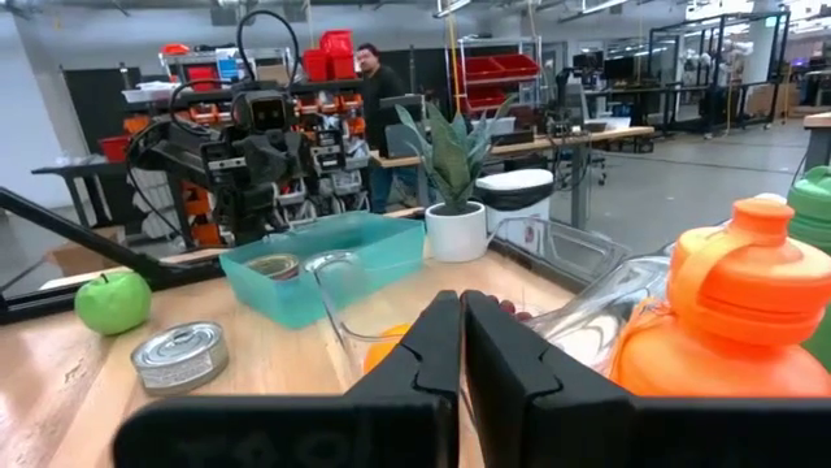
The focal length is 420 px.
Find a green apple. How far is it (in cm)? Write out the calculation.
Pixel: (113, 298)
Endpoints: (100, 275), (127, 329)
Apparent size = √((127 - 100)² + (329 - 275)²) = 60 px
Real size ≈ 7.5 cm
Depth = focal length × real size / apparent size = 420 × 7.5 / 60 = 52.5 cm
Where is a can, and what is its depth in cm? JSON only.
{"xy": [179, 358], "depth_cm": 40.2}
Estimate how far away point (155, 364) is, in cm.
39.5
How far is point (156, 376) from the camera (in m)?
0.395
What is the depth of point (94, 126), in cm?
329.2
